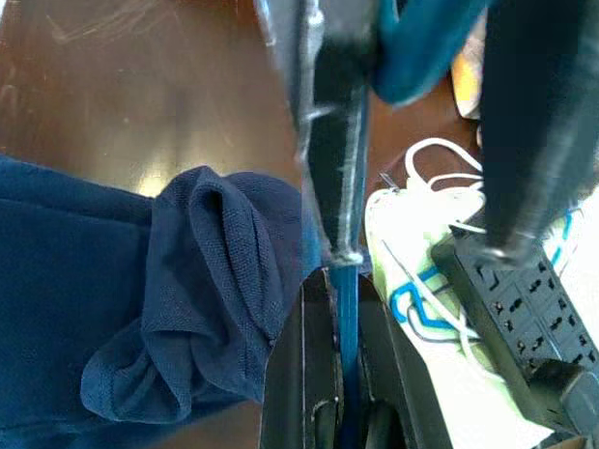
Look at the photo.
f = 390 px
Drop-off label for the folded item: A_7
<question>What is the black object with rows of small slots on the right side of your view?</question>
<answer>It is a power strip with several outlets.</answer>
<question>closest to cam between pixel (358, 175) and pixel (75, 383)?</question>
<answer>pixel (358, 175)</answer>
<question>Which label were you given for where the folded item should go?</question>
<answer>The folded item should go to A_7.</answer>
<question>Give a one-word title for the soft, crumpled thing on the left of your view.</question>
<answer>Fabric</answer>
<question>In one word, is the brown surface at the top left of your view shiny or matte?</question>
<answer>Shiny</answer>
